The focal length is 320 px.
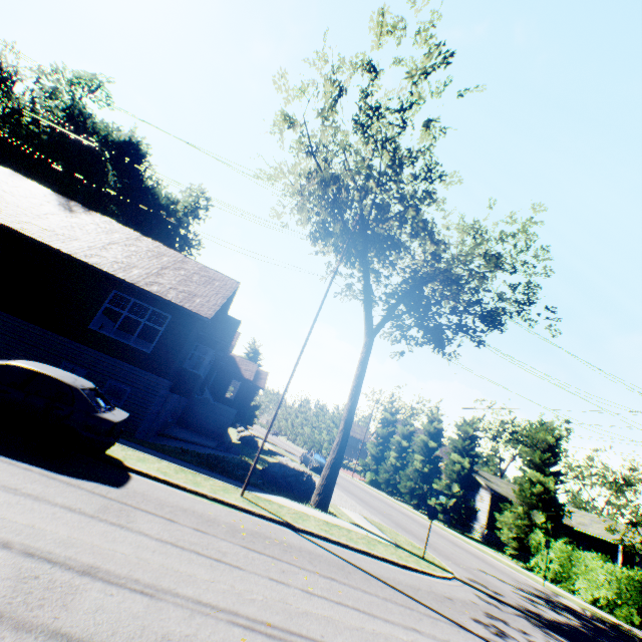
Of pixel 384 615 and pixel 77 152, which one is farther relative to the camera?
pixel 77 152

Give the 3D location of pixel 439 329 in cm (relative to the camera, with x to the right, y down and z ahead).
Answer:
(589, 42, 1591)

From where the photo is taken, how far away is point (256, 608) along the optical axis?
4684 mm

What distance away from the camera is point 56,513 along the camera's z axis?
503 centimetres

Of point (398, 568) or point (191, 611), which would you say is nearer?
point (191, 611)

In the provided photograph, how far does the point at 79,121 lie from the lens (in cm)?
3294

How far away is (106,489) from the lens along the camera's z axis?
22.2 ft

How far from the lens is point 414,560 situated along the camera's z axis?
11.2 metres

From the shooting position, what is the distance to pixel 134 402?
14578 millimetres

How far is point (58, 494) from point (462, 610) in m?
9.85

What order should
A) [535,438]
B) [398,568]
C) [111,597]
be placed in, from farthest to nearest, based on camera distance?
[535,438]
[398,568]
[111,597]

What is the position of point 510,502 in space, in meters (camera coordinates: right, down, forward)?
(19.13, 18.31, 32.47)

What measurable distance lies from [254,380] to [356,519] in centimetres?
2365

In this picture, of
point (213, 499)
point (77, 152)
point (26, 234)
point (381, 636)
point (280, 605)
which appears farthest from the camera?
point (77, 152)

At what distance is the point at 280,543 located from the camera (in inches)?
307

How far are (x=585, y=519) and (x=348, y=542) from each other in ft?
131

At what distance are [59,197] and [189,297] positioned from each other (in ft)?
38.4

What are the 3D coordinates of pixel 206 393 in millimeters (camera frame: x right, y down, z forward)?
(-10516, 6659, 29391)

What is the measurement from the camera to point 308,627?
4742 mm

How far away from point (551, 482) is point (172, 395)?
1058 inches

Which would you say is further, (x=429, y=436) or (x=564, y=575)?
(x=429, y=436)

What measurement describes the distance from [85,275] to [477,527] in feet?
126

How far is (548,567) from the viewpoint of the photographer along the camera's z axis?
847 inches
